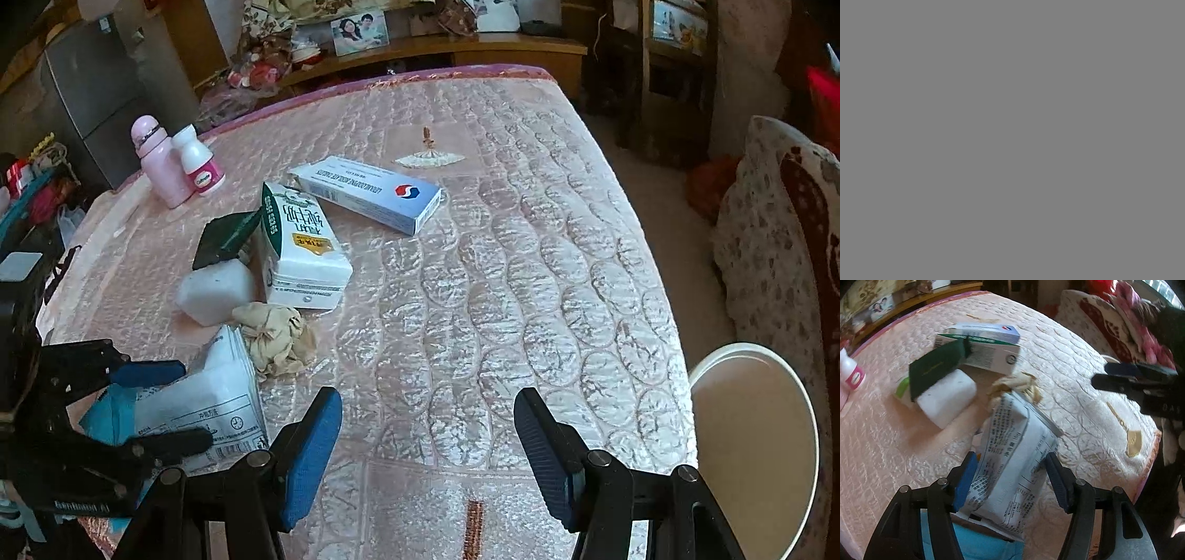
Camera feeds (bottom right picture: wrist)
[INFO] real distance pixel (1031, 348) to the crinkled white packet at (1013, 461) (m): 0.196
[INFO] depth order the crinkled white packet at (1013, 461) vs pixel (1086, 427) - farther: pixel (1086, 427)
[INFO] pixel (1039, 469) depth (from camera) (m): 0.109
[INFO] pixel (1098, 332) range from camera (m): 0.549
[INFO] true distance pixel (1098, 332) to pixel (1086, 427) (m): 0.746
